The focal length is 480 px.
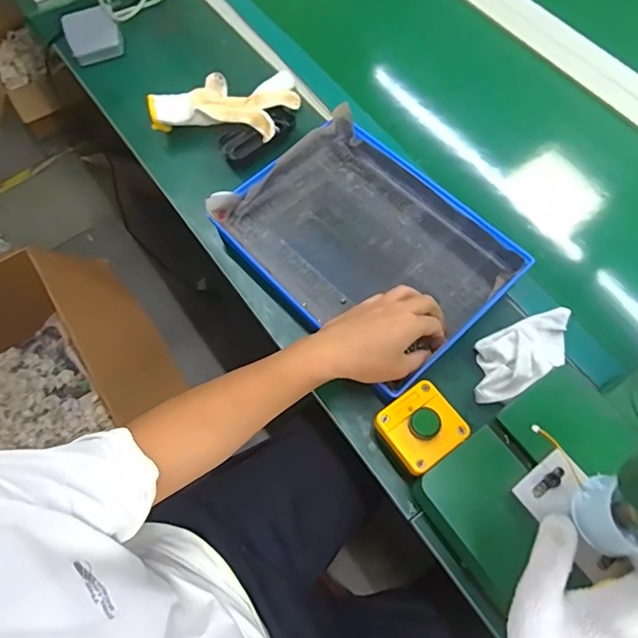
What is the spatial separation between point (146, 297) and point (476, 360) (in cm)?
123.0

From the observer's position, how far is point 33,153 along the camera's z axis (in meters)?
1.765

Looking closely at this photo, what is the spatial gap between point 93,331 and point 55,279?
6.45 inches

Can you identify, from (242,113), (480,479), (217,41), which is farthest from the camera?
(217,41)

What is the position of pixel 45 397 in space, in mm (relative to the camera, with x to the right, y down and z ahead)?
(-706, 201, 1249)

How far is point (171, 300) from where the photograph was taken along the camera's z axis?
1.519 metres

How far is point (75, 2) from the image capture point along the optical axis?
2.549 feet

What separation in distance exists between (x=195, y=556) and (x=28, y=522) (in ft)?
1.002

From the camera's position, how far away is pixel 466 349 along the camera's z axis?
0.544 metres

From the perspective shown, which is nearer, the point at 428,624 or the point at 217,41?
the point at 428,624

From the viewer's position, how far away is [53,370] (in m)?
1.281

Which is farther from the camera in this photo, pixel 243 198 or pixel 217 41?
pixel 217 41

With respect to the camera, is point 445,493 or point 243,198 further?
point 243,198

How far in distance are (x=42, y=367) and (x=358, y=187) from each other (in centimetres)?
105.7

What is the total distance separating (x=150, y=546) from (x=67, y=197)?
1.367m

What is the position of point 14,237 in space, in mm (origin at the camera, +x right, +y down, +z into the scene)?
(-984, -262, 1564)

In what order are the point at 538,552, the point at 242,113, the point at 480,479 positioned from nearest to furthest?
the point at 538,552 < the point at 480,479 < the point at 242,113

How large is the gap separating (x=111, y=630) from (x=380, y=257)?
44.8 cm

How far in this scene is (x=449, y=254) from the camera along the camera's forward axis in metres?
0.598

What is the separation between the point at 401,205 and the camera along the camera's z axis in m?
0.631

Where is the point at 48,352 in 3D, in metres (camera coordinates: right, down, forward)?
(-0.740, 0.092, 1.327)

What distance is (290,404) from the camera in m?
0.485

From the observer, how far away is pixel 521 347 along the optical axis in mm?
531
